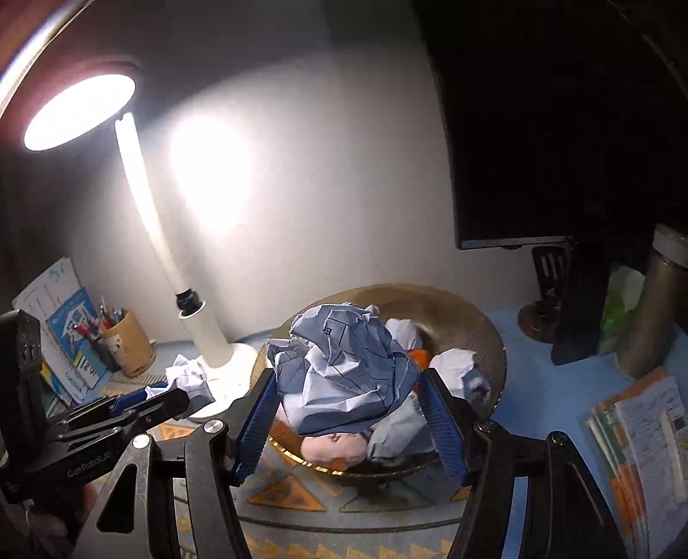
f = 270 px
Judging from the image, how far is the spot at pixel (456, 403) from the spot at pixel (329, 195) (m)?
roughly 0.296 m
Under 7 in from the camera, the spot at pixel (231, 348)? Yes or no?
no
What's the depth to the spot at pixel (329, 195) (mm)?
roughly 316 mm
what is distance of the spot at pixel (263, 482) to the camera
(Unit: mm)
roughly 227 mm
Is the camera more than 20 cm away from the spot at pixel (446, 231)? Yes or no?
yes
